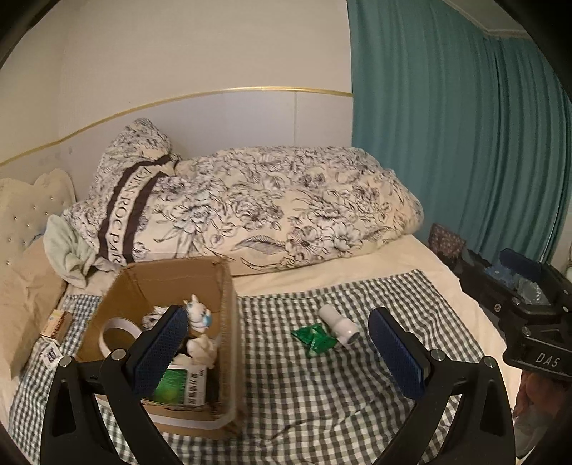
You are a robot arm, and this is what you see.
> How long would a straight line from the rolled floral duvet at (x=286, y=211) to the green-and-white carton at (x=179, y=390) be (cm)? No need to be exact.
About 49 centimeters
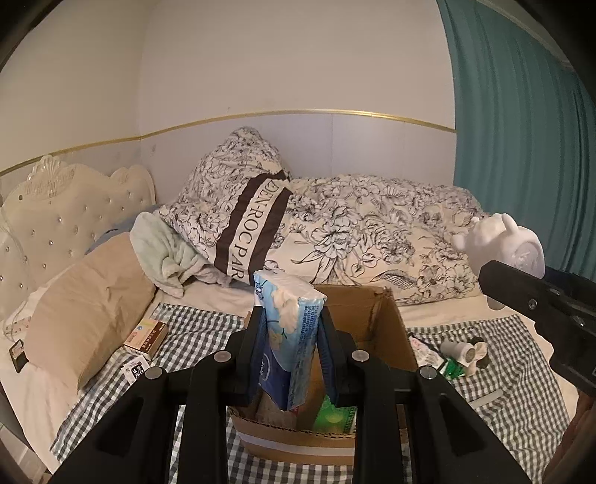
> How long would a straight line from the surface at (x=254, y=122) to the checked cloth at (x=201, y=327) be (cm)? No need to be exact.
About 111 centimeters
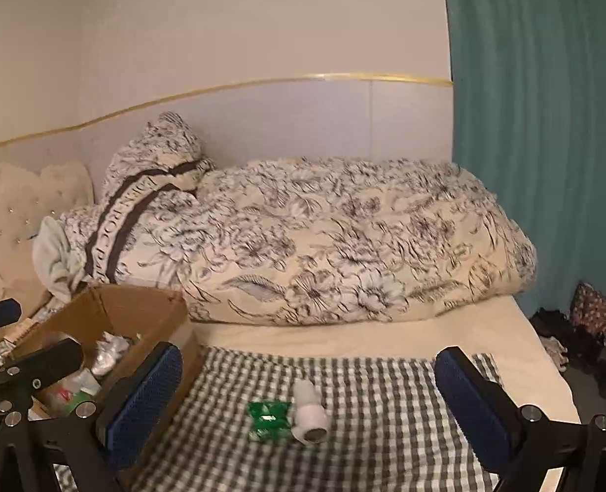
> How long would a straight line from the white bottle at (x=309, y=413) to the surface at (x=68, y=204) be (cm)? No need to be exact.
About 175 centimeters
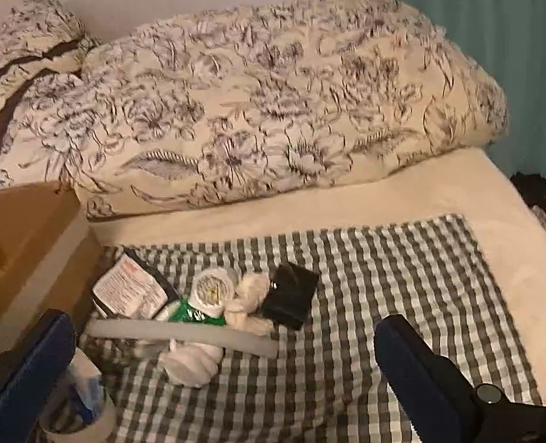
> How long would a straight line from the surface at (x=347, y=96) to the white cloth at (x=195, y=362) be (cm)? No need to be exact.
About 45 centimeters
